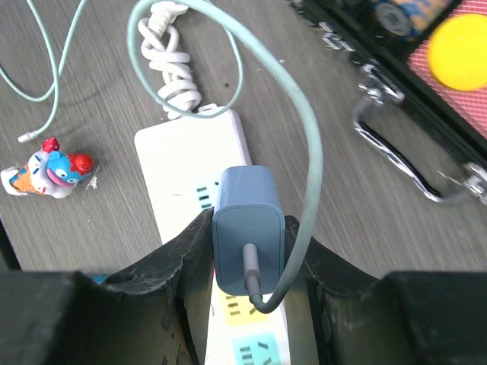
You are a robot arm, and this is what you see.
Q1. To make 'the blue plug is ___ the camera than the white power strip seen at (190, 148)' true, which would you put in the blank, farther from or closer to?
A1. closer to

Q2. Suppose the image is rotated 180 degrees. Which of the blue plug or the white power strip would end up nearer the bottom edge?
A2. the white power strip

